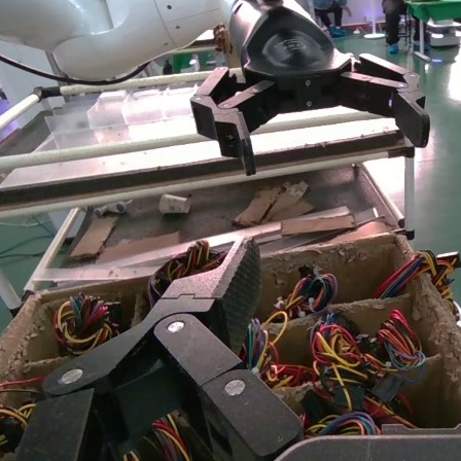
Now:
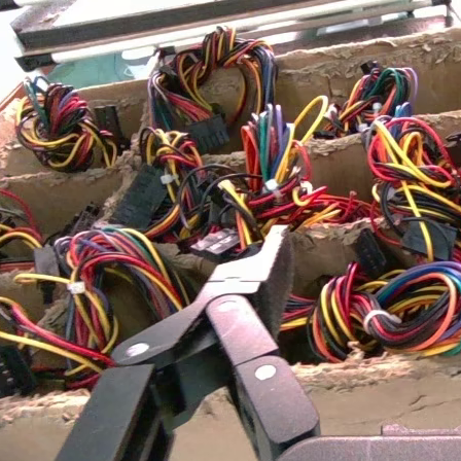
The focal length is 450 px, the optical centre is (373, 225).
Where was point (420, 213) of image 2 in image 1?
[343, 382]
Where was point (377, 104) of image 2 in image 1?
[311, 298]
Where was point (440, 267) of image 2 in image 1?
[355, 415]
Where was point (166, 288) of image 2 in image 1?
[178, 442]
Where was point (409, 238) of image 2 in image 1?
[337, 398]
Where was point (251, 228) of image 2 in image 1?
hidden
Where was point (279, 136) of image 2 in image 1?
[259, 340]
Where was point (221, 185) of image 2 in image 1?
hidden
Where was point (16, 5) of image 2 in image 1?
out of view
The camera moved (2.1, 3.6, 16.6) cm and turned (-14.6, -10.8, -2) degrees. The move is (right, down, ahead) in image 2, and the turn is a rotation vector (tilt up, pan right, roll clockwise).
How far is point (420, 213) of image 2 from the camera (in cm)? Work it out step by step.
Same point in image 1: (343, 382)
Lens distortion: small
Corrected for the turn = (343, 382) rotated by (14.6, 10.8, 2) degrees = (425, 262)
Parallax in y = 262 - 213 = 49 px
Pixels from centre = 262 - 225 = 37 px
Depth = (focal length * move down - pixels from centre * move ahead) / parallax = (450 * 3.6 - 37 * 16.6) / 49 = (1620 - 614.2) / 49 = 1005.8 / 49 = 20.5 cm
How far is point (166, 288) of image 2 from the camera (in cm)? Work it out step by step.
Same point in image 1: (178, 442)
Lens distortion: small
Corrected for the turn = (178, 442) rotated by (14.6, 10.8, 2) degrees = (279, 301)
Parallax in x = 279 - 166 = 113 px
Pixels from centre = 279 - 373 = -94 px
Depth = (focal length * move right - pixels from centre * move ahead) / parallax = (450 * 2.1 - (-94) * 16.6) / 113 = (945 - (-1560.4)) / 113 = 2505.4 / 113 = 22.2 cm
